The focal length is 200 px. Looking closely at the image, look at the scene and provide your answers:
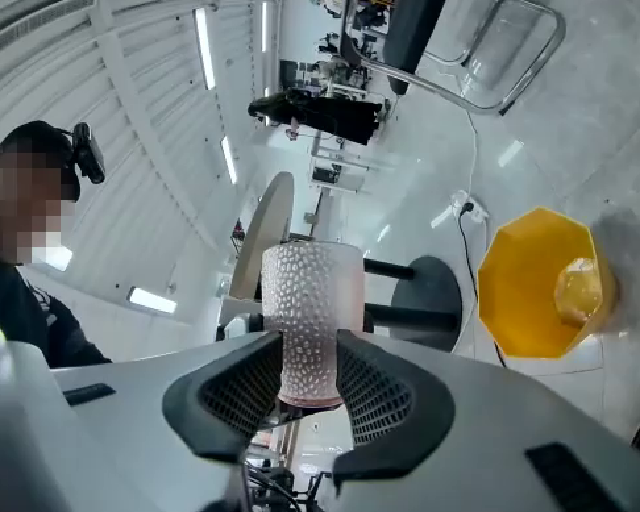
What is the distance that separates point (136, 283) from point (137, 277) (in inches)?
3.99

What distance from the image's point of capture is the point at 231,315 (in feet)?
0.670

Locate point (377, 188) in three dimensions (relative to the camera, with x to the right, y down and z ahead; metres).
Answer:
(0.608, -0.695, 1.970)

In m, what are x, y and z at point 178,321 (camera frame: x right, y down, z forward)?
(-2.947, 1.461, 3.581)

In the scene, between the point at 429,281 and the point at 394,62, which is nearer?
the point at 394,62

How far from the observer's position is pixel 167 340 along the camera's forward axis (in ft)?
10.812

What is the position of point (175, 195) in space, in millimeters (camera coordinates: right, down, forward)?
(-2422, -972, 2761)

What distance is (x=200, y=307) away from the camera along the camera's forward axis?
4.490 meters

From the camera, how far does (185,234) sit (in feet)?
11.292

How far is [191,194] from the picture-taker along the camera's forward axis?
128.45 inches

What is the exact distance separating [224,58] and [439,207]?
15.152ft

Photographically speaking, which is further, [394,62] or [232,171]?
[232,171]

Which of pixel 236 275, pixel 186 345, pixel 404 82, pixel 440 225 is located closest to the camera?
pixel 236 275

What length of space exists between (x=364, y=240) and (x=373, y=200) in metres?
0.437

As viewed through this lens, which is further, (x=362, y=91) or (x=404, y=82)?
(x=362, y=91)

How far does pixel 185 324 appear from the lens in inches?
153.24

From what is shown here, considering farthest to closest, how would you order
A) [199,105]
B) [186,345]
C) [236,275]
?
[186,345], [199,105], [236,275]

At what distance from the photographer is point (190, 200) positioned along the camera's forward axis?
2991mm

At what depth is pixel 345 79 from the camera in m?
2.970

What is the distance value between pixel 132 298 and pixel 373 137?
3811 mm

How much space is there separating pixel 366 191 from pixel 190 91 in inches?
127.09

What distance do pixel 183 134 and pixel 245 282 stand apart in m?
3.580

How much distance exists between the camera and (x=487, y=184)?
57.6cm
